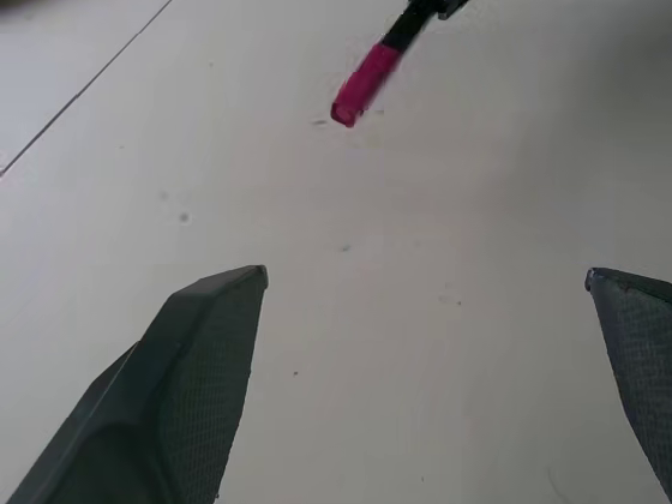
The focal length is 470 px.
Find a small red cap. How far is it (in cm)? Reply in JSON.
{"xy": [358, 91], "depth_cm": 16.6}
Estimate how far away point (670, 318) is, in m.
0.07
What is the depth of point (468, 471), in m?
0.13
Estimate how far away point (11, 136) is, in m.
0.26
